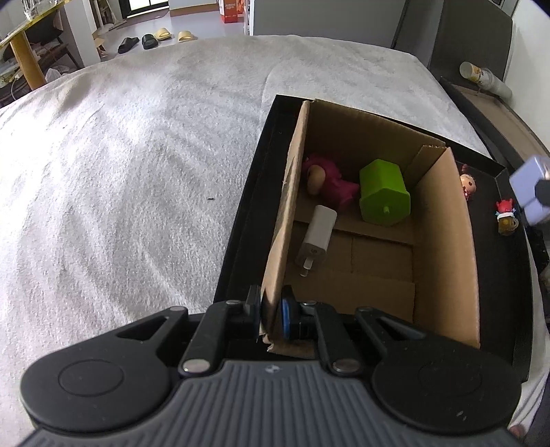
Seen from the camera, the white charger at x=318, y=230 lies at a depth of 19.2 centimetres.
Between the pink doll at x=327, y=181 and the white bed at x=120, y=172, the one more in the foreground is the pink doll.
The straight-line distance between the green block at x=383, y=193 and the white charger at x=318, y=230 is 6.9 centimetres.
